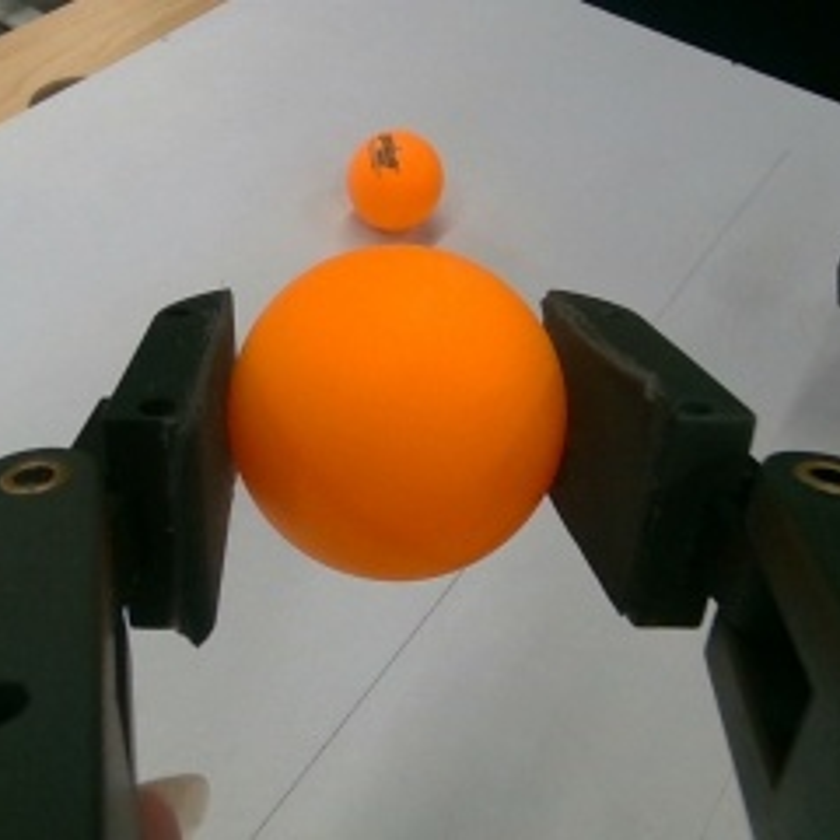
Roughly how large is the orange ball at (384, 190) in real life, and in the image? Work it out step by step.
True span ~ 3.9 cm
Edges: (359, 216), (428, 146)
Span in pixels = sqrt((428 - 359)**2 + (216 - 146)**2) = 98 px
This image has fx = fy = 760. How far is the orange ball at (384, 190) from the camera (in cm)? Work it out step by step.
Depth = focal length * true span / span in pixels = 760 * 3.9 / 98 = 30.2 cm
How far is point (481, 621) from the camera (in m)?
0.23
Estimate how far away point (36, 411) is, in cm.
27.1
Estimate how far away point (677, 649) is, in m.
0.23
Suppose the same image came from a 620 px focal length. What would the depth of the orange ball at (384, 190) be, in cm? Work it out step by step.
Depth = focal length * true span / span in pixels = 620 * 3.9 / 98 = 24.7 cm
